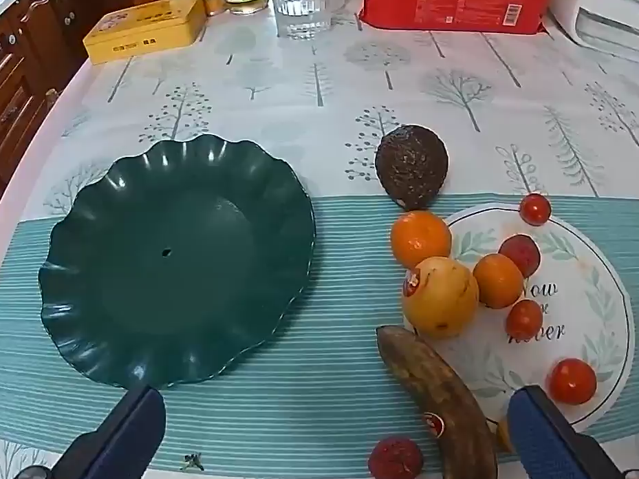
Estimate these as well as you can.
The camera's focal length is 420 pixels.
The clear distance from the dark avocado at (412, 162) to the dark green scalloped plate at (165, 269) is 59 mm.
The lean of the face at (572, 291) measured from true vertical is 90 deg.
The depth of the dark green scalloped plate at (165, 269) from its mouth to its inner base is 18 mm.
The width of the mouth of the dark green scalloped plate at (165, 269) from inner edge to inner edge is 224 mm.
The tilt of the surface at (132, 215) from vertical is 86 deg.
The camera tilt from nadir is 35 deg.
